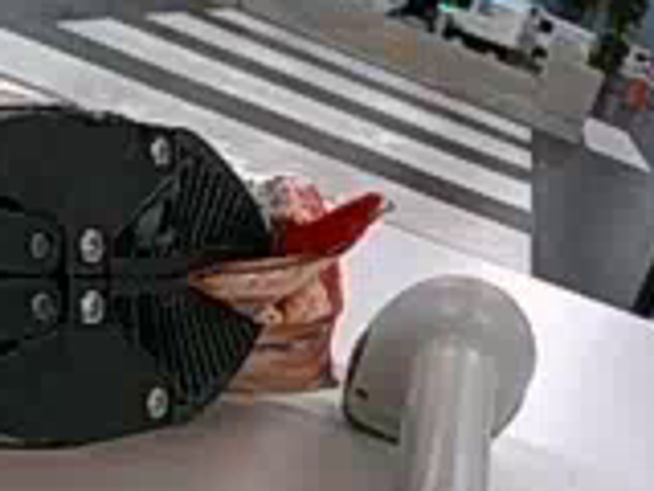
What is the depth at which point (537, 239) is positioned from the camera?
11.924 ft

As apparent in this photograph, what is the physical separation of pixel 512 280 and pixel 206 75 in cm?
386.0

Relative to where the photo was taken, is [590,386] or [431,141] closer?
[590,386]

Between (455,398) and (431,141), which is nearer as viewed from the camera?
(455,398)

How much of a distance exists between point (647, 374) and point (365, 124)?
411.4cm

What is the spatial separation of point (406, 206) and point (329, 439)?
10.304 ft

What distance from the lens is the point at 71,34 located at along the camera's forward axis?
421.6cm

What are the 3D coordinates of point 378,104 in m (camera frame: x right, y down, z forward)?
(0.304, -0.802, 5.158)

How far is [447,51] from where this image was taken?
7341mm

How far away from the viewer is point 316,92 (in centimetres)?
486.5

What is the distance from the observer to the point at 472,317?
318 millimetres

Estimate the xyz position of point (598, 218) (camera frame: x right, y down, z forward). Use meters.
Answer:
(1.382, -0.140, 4.399)

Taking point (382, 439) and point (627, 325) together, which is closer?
point (382, 439)

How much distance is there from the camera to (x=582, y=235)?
3985 mm

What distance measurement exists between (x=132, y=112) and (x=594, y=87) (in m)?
4.03

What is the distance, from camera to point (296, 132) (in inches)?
154.98

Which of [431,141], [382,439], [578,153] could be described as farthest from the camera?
[578,153]

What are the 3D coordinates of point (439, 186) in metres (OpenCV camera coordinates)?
(0.496, -0.260, 3.908)

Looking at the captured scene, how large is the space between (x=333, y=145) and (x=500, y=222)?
2.642 feet

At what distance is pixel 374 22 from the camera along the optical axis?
24.413 ft

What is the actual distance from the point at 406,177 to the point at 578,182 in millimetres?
1636

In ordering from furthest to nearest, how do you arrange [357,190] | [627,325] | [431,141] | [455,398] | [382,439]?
[431,141] → [357,190] → [627,325] → [382,439] → [455,398]

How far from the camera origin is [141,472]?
1.029ft
